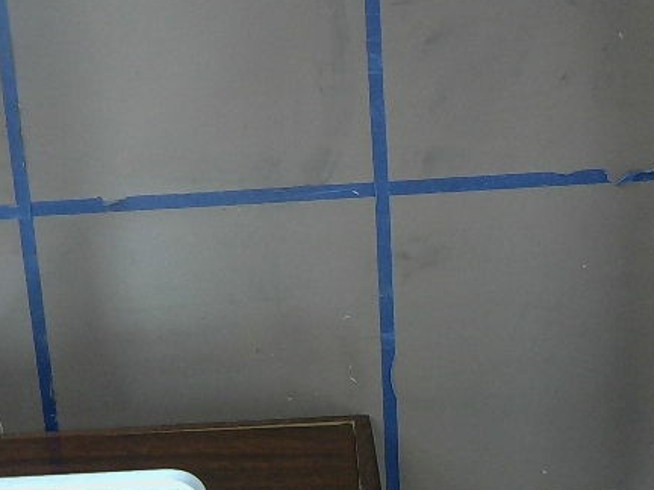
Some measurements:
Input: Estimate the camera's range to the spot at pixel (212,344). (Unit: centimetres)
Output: The range from the camera to the spot at pixel (212,344) is 50.0cm.
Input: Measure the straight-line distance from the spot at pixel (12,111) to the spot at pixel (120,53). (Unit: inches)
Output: The real-world distance between the spot at pixel (12,111) and the spot at pixel (120,53) is approximately 3.3in.
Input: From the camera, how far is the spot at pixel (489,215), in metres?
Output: In camera coordinates, the spot at pixel (489,215) has a depth of 0.484m.
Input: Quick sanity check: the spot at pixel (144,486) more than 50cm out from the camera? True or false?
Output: False.
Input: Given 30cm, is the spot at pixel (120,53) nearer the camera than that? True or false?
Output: False.
